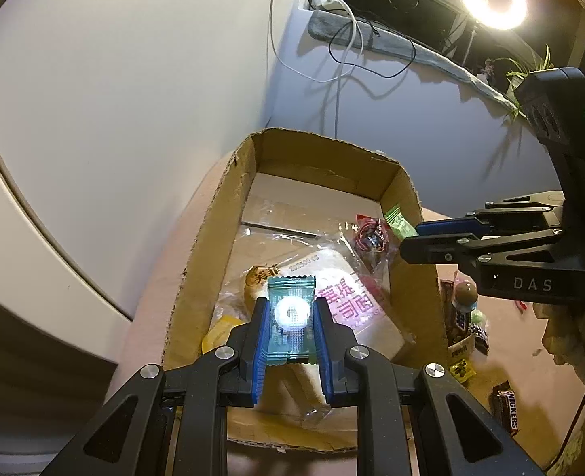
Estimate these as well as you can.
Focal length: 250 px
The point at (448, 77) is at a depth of 44.0 centimetres.
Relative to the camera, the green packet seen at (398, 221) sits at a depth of 16.5 centimetres.
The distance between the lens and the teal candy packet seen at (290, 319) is 11.2 centimetres.
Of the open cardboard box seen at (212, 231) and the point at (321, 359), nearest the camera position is the point at (321, 359).
